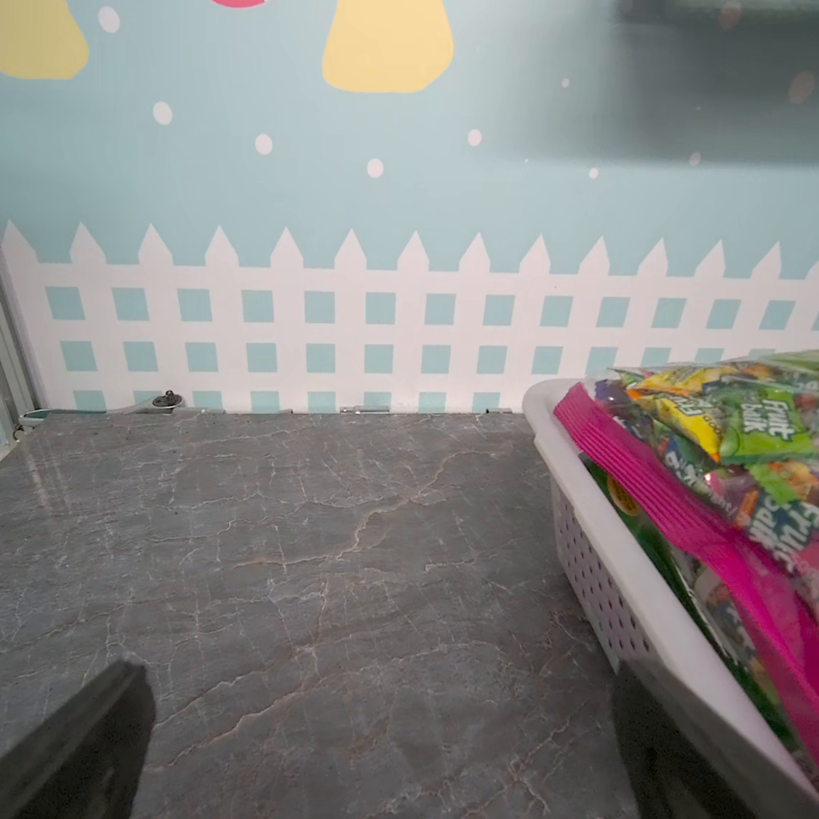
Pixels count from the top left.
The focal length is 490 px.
In this wrist-cam shot, is the white perforated plastic basket at <611, 572> right of the fingers? Answer: yes
How far does the TCP still need to travel forward to reach the level of the white perforated plastic basket at <611, 572>? A rough figure will do. Reply in plain English. Answer: Estimated 71 millimeters.
